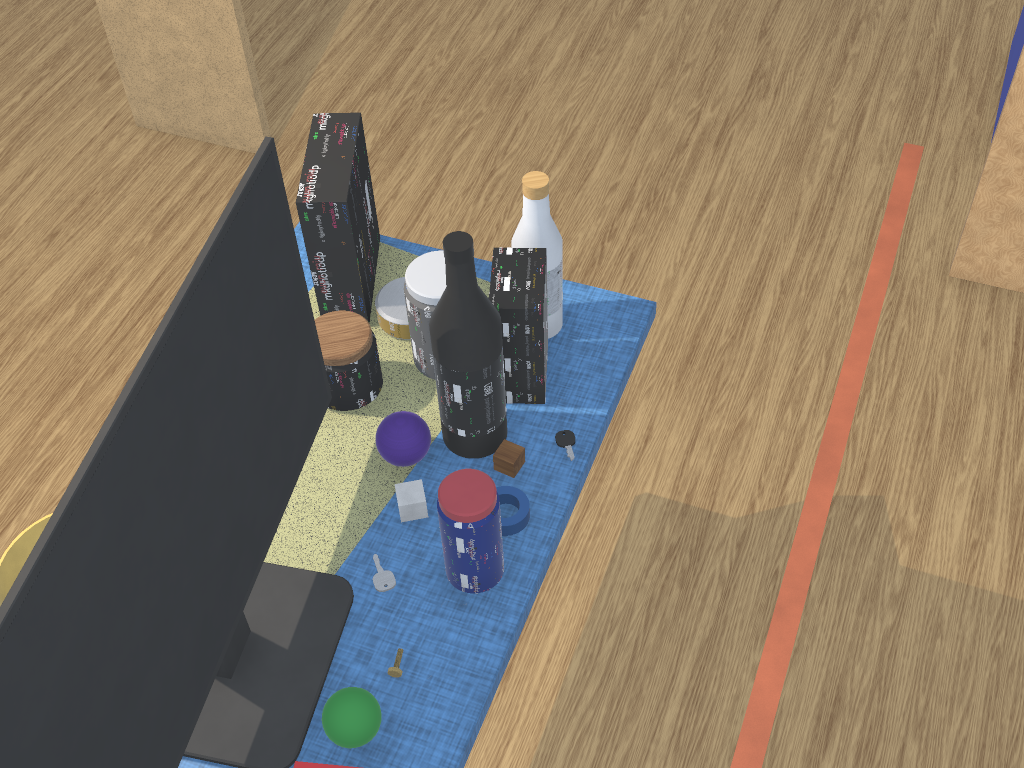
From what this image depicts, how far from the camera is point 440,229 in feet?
10.042

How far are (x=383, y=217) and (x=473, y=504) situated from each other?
2016 mm

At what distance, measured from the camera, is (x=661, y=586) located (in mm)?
2366

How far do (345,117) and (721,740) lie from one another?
4.277 ft

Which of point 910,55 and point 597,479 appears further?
point 910,55

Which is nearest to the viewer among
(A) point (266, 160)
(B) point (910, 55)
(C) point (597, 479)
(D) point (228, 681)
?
(A) point (266, 160)

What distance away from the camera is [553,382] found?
57.79 inches

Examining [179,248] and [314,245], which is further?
[179,248]

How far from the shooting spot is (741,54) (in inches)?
138.13

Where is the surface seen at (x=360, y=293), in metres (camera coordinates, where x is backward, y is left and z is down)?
(-1.492, 0.186, -0.111)

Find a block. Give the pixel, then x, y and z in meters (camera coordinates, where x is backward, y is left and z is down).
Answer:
[509,458], at (-1.362, 0.003, 0.083)

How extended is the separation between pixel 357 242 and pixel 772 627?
75.3 cm

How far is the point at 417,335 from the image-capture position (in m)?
1.423

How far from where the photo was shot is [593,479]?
2.539 metres

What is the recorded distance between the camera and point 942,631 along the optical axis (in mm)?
2283

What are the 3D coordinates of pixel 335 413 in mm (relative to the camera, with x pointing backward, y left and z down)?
(-1446, 210, 35)

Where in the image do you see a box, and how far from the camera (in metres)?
[522, 320], 1.338 metres

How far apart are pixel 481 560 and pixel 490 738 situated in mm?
1049

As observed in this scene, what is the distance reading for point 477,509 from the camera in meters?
1.173
